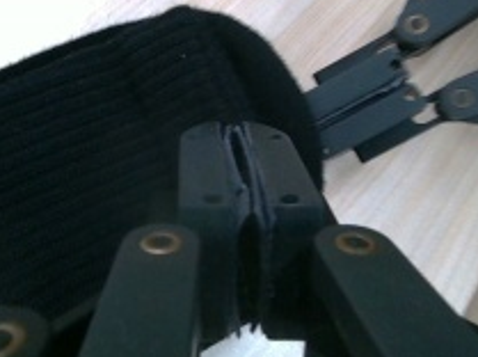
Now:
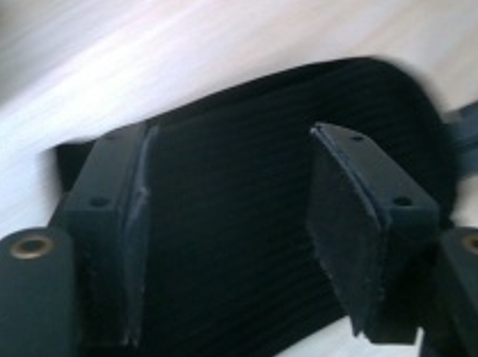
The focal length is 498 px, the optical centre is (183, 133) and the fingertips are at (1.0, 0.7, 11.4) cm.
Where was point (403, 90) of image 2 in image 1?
[245, 50]
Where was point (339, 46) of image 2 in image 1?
out of view
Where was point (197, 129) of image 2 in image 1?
out of view
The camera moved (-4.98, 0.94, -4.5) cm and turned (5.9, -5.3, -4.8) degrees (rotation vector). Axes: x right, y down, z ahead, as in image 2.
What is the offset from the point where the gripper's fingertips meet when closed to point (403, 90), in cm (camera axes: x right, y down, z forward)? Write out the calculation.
Match in image 1: (245, 50)
Lens distortion: small
Corrected for the turn = (245, 50) rotated by (-5.9, 5.3, 4.8) degrees = (296, 108)
Shift in x = 296 - 403 = -107 px
Pixels from centre = 296 - 183 = 113 px
Depth = (focal length * move right - pixels from centre * move ahead) / shift = (498 * (-4.98) - 113 * (-4.5)) / (-107) = (-2480.04 - (-508.5)) / (-107) = -1971.54 / (-107) = 18.4 cm
Right of the camera = (x - centre x) * depth / focal length = (403 - 183) * 18.4 / 498 = 8.1 cm
Down from the camera = (y - centre y) * depth / focal length = (90 - 133) * 18.4 / 498 = -1.6 cm
From the fingertips = (right, down, depth) - fingertips = (8.1, -1.6, 18.4) - (1.0, 0.7, 11.4) = (7.1, -2.3, 7.0) cm
Is that point where the fingertips would close? no
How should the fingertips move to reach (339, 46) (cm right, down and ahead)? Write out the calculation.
Match in image 1: out of view, so can't triangulate
Depth by eye ≈ 20.7 cm
Right of the camera = (x - centre x) * depth / focal length = (339 - 183) * 20.7 / 498 = 6.5 cm
Down from the camera = (y - centre y) * depth / focal length = (46 - 133) * 20.7 / 498 = -3.6 cm
From the fingertips = (right, down, depth) - fingertips = (6.5, -3.6, 20.7) - (1.0, 0.7, 11.4) = (5.5, -4.3, 9.3) cm
Is that point where the fingertips would close? no
